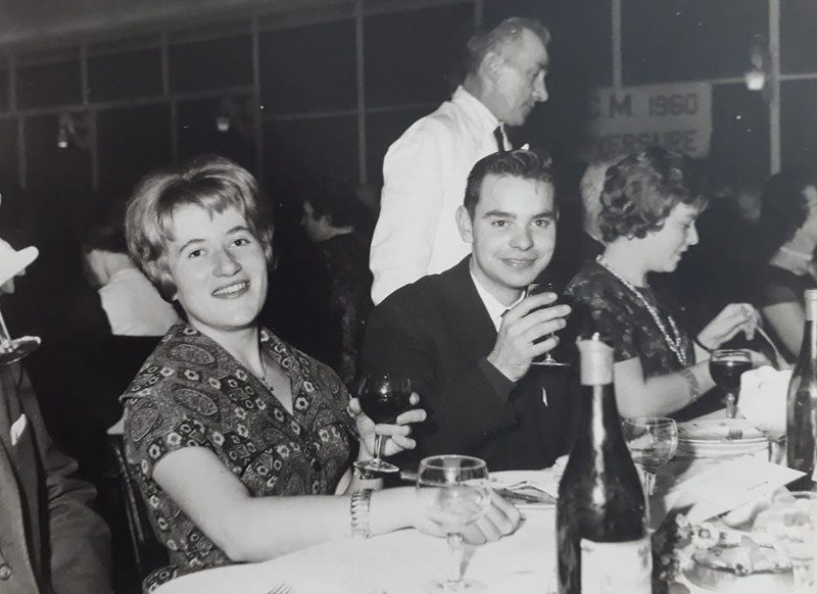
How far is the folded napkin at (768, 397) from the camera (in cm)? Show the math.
Edges: (770, 366), (770, 435)
Physical size ≈ 13.9 cm
Apparent size = 435 − 366 = 69 px
Focal length ≈ 830 px
Depth = focal length × physical size ÷ apparent size = 830 × 13.9 ÷ 69 = 167.2 cm
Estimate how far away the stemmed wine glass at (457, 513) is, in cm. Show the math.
Edges: (453, 454), (453, 593)
Physical size ≈ 16.8 cm
Apparent size = 593 − 454 = 139 px
Depth = focal length × physical size ÷ apparent size = 830 × 16.8 ÷ 139 = 100.3 cm
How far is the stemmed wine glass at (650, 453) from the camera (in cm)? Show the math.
Edges: (628, 418), (649, 498)
Physical size ≈ 12.3 cm
Apparent size = √((649 − 628)² + (498 − 418)²) = 83 px
Depth = focal length × physical size ÷ apparent size = 830 × 12.3 ÷ 83 = 123.0 cm
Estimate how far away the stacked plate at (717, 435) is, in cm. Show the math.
Edges: (678, 437), (767, 437)
Physical size ≈ 16.7 cm
Apparent size = 767 − 678 = 89 px
Depth = focal length × physical size ÷ apparent size = 830 × 16.7 ÷ 89 = 155.7 cm
